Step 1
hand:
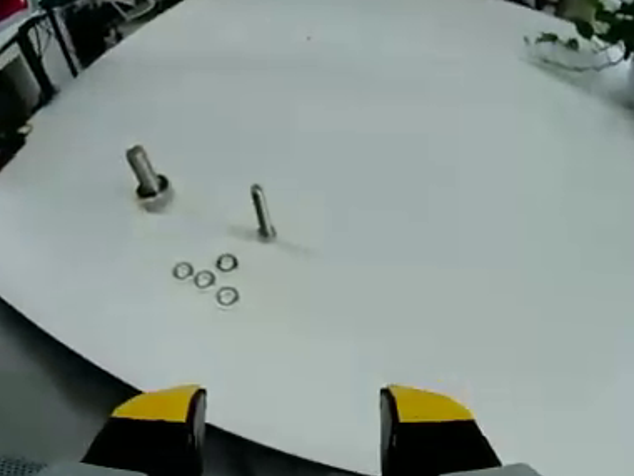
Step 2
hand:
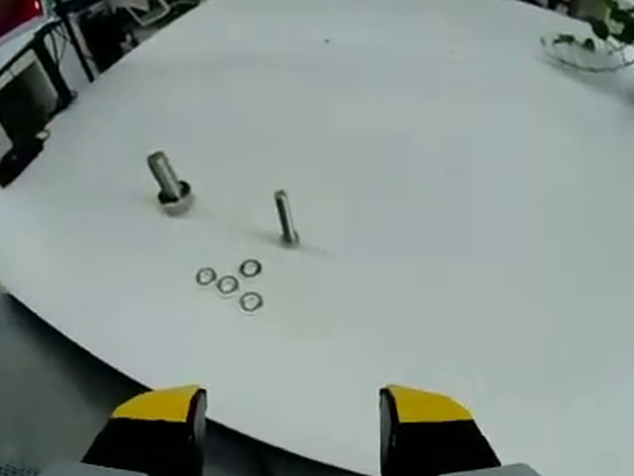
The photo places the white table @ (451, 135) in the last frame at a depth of 38.2 cm.
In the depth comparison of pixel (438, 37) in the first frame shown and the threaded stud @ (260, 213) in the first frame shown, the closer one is the threaded stud @ (260, 213) in the first frame shown.
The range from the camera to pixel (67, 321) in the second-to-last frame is 25.8 cm.
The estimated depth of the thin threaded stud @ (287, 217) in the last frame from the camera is 28.1 cm.
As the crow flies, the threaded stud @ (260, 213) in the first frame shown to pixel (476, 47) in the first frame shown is 56.1 cm.
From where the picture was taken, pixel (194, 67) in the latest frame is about 55.7 cm away.
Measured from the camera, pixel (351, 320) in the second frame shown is 26.1 cm away.
